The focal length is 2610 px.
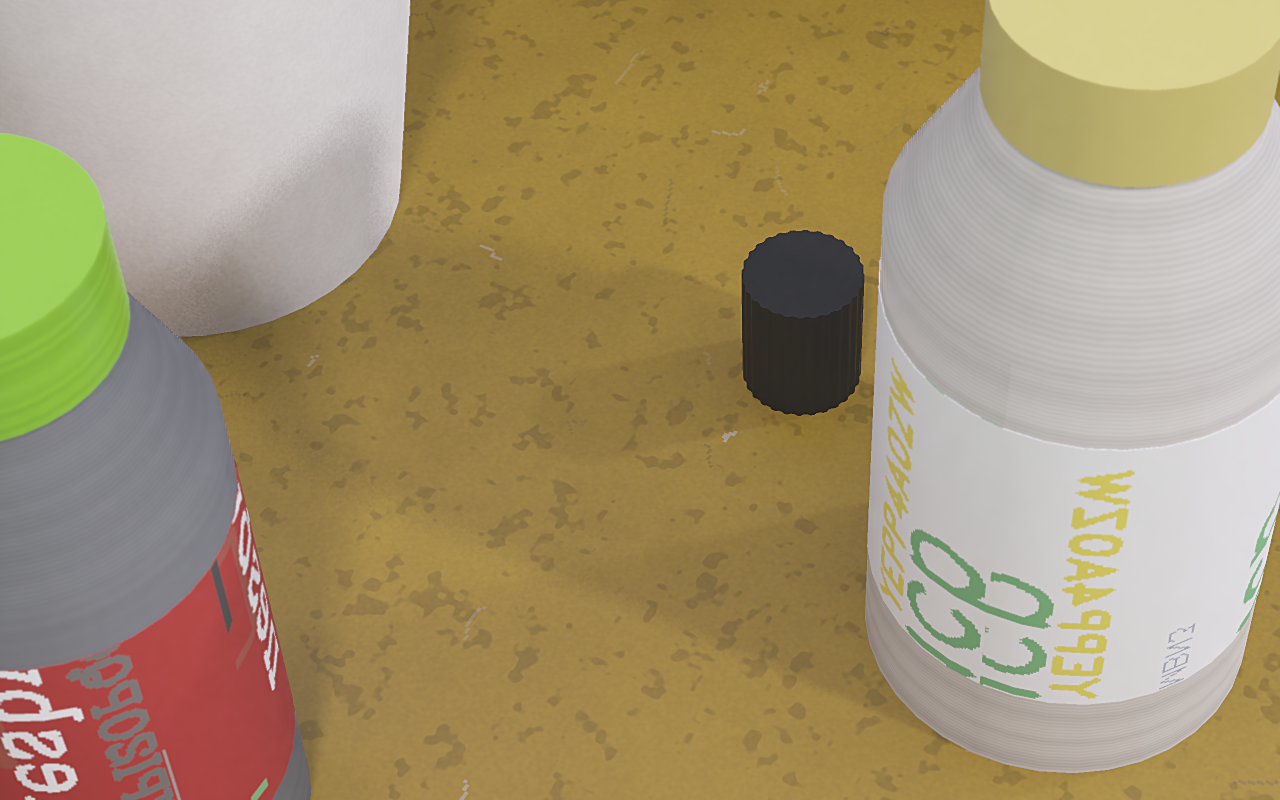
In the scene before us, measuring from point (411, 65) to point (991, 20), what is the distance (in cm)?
17.0

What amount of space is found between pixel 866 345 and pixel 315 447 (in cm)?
7.9

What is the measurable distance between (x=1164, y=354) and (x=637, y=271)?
12.8 cm

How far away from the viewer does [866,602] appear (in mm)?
335

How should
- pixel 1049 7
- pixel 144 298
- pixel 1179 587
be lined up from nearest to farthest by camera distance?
pixel 1049 7 → pixel 1179 587 → pixel 144 298

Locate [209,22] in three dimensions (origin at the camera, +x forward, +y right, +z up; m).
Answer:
(0.324, -0.053, 0.047)

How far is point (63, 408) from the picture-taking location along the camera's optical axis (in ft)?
0.822

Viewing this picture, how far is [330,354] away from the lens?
373mm

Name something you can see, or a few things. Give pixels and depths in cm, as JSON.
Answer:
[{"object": "bottle", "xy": [1080, 381], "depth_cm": 26.8}]

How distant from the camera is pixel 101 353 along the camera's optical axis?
0.826ft

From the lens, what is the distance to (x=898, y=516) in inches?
12.05

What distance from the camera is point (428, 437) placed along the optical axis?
362mm

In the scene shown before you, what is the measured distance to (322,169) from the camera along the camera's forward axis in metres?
0.359

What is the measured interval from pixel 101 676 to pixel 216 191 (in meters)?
0.099

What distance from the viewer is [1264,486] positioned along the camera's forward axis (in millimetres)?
293

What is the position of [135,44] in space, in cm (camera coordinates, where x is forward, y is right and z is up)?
(32.3, -6.2, 4.4)

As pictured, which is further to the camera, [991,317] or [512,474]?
[512,474]

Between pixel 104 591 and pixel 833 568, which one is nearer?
pixel 104 591
